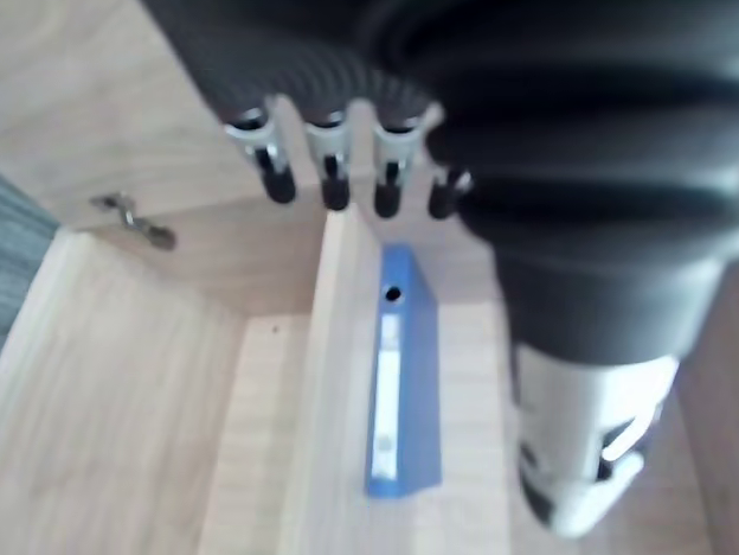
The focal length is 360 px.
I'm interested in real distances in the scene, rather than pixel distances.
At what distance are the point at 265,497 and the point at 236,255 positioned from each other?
39.8 cm

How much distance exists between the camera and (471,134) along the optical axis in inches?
2.01

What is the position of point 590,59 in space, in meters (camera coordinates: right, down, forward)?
(0.025, -0.024, 0.040)

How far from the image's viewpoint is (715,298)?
0.370 metres

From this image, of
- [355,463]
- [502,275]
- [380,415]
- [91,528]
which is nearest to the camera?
[502,275]

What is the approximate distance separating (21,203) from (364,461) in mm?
536

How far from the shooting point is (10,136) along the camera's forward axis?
1.186ft

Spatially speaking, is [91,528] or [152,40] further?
[91,528]

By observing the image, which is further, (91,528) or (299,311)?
(299,311)

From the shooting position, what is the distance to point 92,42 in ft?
0.894

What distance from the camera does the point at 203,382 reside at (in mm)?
631

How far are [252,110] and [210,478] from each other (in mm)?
705

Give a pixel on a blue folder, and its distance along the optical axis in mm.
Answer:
(400,396), 373 mm

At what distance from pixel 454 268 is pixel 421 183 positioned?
0.190m

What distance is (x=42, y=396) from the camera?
1.338 feet

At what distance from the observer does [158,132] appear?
1.098 ft

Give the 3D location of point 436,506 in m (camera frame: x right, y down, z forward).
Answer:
(0.093, 0.318, 0.485)

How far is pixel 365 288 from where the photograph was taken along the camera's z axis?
39.2 cm
